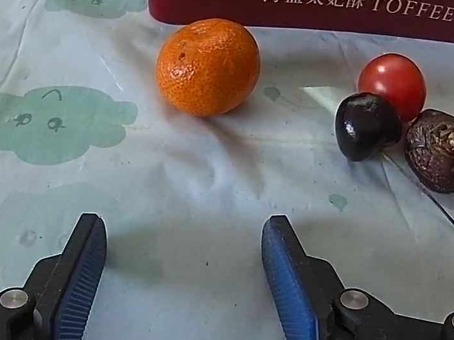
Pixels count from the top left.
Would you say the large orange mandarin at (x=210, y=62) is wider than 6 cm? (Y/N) N.
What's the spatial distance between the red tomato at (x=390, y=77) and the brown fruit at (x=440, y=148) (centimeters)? 3.6 cm.
